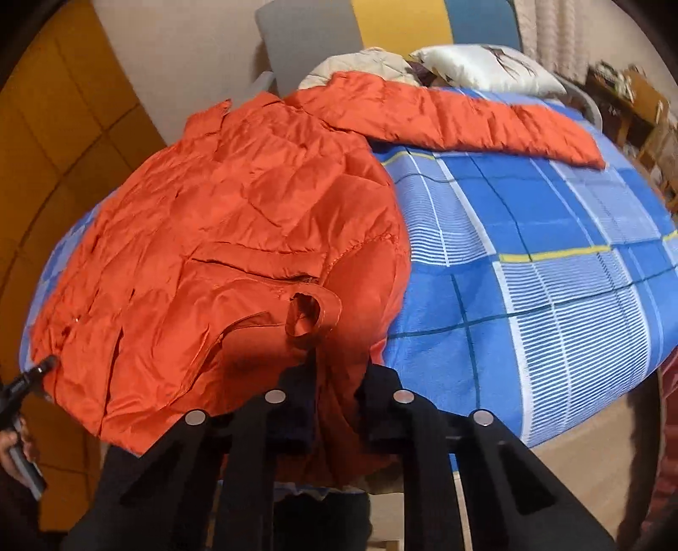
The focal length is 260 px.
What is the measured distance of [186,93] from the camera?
105.4cm

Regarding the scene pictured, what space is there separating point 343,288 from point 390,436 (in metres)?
0.079

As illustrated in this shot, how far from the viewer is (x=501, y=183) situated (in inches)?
9.27

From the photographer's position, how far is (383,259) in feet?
0.464

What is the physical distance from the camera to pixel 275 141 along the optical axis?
0.920 feet

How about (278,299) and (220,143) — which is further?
(220,143)

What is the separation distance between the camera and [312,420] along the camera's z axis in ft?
0.235

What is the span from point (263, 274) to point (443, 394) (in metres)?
0.146

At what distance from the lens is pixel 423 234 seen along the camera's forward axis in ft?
0.704

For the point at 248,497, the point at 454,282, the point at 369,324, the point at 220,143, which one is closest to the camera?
the point at 248,497

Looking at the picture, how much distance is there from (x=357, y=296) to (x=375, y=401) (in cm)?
5.7

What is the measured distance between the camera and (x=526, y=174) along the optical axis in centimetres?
23.7

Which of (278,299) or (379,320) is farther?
(278,299)

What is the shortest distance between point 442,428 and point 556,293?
18.5cm

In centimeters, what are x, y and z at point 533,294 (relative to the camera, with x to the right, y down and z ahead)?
(15.5, 0.8, 16.8)

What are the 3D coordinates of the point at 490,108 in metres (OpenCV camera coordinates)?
(0.233, -0.272, 0.285)

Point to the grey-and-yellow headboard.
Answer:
[360, 30]

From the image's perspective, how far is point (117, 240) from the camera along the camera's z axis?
251 mm
